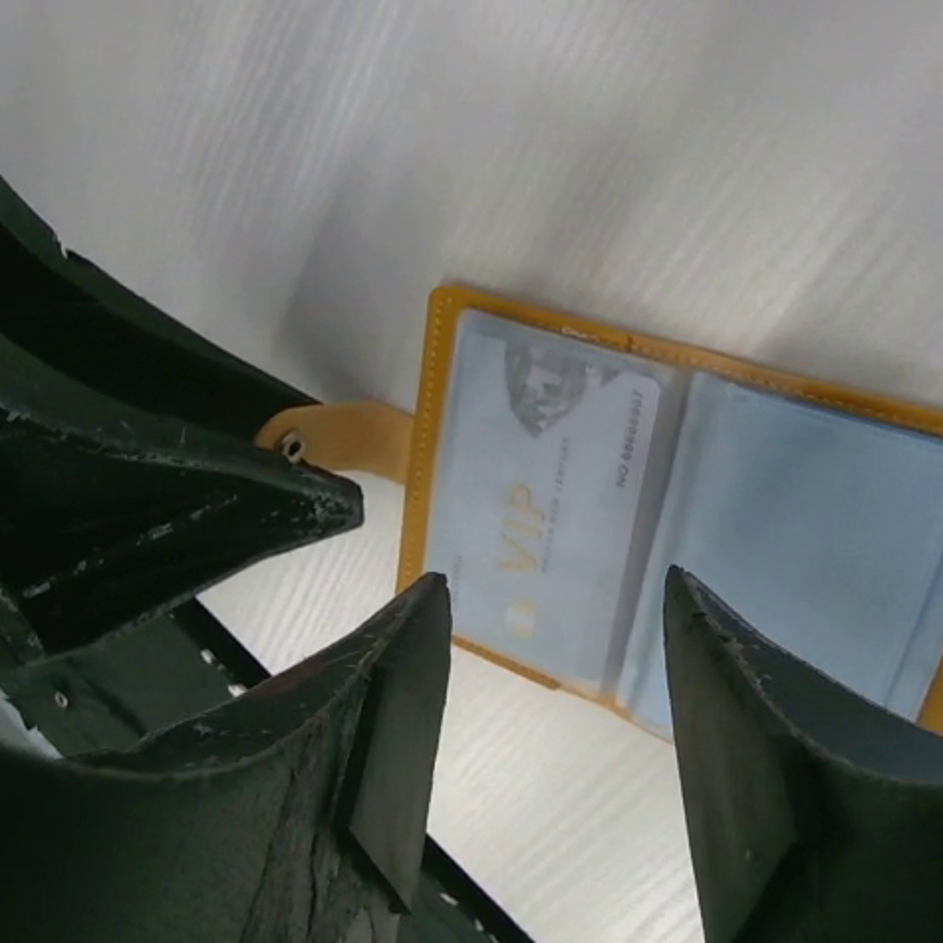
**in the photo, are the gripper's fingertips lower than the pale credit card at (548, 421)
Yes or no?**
Yes.

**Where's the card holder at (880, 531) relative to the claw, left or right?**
With respect to the fingers, the card holder at (880, 531) is located on the right.

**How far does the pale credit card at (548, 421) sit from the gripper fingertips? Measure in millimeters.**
Right now, the pale credit card at (548, 421) is 61 mm from the gripper tips.

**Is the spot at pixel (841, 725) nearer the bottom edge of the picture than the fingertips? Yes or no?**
Yes.

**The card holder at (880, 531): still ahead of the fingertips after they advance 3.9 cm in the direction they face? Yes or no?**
no

